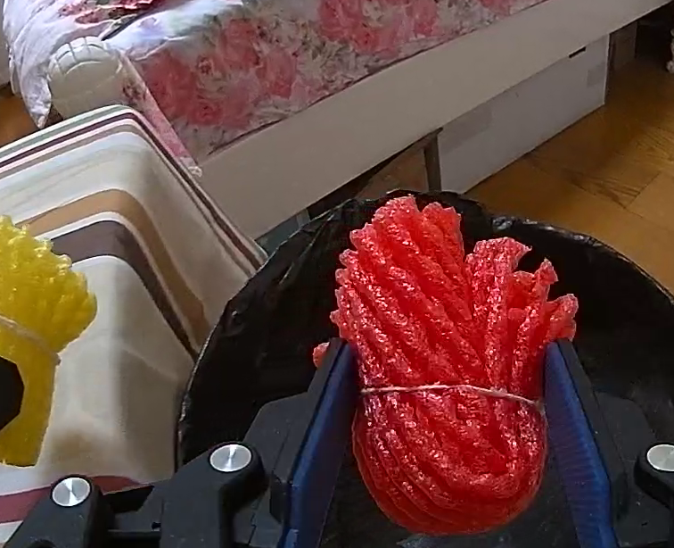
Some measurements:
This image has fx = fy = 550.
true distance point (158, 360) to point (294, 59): 0.576 meters
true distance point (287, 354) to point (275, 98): 0.513 meters
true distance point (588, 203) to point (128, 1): 0.985 meters
